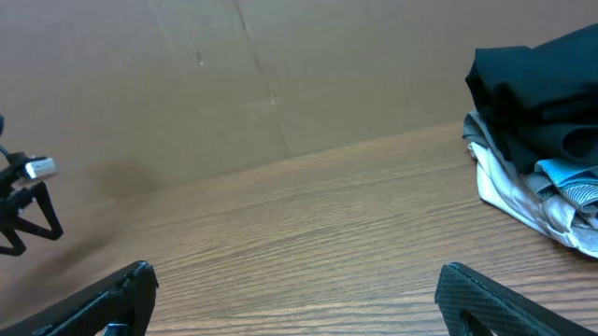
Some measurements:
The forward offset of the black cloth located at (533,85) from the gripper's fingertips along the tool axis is 18.3 centimeters.
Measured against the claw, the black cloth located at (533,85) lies right.
